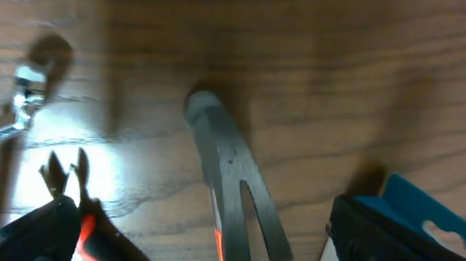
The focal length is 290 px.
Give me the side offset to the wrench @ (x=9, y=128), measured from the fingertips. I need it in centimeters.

left 6.4 cm

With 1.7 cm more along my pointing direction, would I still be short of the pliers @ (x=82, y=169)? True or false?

true

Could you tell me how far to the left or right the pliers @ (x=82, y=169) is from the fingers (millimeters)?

left 49 mm

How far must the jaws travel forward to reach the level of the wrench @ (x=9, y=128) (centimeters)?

approx. 1.4 cm

